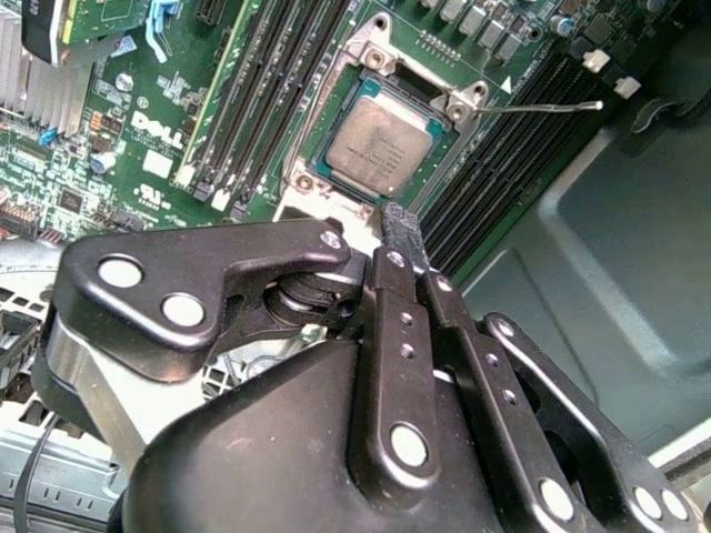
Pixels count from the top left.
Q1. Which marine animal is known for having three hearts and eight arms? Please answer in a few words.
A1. The octopus

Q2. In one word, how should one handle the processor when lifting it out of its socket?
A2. Gently

Q3. Tell me how far it is between the cpu at (383, 144) and point (512, 484).
A3. Measured point to point, the cpu at (383, 144) and point (512, 484) are 17.5 cm apart.

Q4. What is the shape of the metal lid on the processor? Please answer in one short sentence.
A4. The metal lid is roughly square with rounded corners.

Q5. What's the distance from my viewpoint to the cpu at (383, 144)?
A5. The depth of the cpu at (383, 144) is 21.6 cm.

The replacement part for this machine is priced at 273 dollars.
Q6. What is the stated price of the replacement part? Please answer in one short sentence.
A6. The replacement part is priced at 273 dollars.

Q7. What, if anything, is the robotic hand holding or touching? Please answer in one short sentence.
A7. It is not clear that the hand is holding anything, although its fingertips are near the lower edge of the socket.

Q8. For this image, determine the depth of point (707, 119).
A8. Point (707, 119) sits 17.1 cm from the camera.

